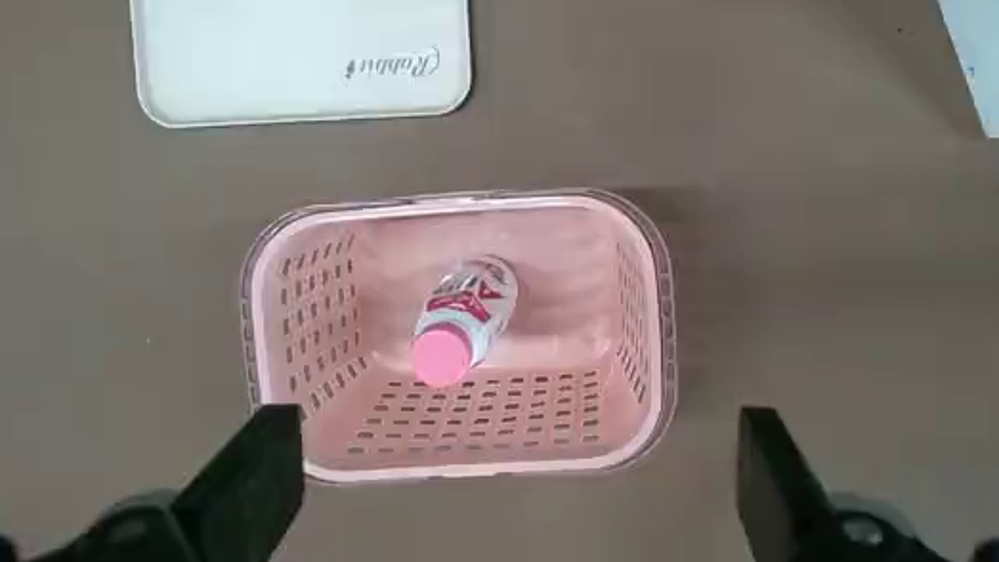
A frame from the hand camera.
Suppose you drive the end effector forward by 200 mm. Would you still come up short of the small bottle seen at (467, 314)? yes
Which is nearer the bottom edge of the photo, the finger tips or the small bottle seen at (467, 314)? the finger tips
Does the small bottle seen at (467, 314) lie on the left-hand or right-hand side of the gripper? left
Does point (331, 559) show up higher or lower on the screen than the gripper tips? lower
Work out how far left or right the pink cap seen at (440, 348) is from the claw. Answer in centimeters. 7.7 left
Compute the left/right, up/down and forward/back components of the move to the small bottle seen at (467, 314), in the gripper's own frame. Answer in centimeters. 6.5 left; 8.8 down; 34.3 forward
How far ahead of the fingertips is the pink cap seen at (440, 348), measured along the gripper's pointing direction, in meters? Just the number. 0.310
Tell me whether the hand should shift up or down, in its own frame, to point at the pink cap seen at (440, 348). down
